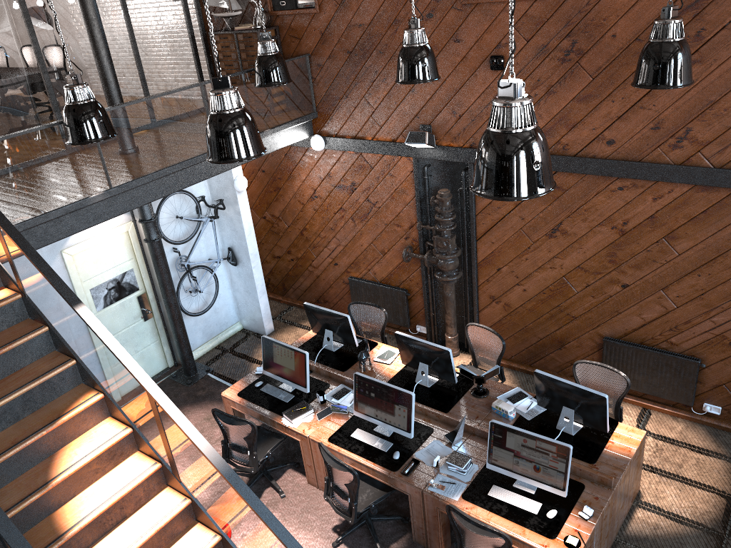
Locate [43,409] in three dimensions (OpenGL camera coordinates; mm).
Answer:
(-2370, -1002, -4665)

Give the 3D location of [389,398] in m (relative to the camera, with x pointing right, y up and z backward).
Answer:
(0.23, -1.20, -6.09)

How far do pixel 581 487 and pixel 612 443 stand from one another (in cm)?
66

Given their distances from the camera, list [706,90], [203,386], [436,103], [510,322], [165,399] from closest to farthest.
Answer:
1. [165,399]
2. [706,90]
3. [436,103]
4. [510,322]
5. [203,386]

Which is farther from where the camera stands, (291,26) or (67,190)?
(291,26)

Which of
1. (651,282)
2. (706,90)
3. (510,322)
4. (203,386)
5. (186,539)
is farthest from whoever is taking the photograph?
(203,386)

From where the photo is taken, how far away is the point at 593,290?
713cm

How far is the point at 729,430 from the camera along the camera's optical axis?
22.3 ft

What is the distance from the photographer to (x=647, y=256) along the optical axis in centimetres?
660

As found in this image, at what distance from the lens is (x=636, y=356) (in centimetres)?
707

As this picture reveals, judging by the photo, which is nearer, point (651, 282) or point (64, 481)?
point (64, 481)

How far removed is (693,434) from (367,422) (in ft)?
11.7

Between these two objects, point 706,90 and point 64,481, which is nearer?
point 64,481

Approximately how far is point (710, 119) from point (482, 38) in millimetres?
2363

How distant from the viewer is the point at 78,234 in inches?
301

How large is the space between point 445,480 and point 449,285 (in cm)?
303

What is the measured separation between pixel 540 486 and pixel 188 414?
4.65 meters

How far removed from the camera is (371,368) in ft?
24.0

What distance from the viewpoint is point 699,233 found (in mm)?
6200

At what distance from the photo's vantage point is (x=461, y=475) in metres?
5.68

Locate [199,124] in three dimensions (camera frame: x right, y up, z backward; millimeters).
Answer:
(-1820, 1640, -6943)

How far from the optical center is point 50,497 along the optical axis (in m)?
4.31

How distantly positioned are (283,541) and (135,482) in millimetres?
1254
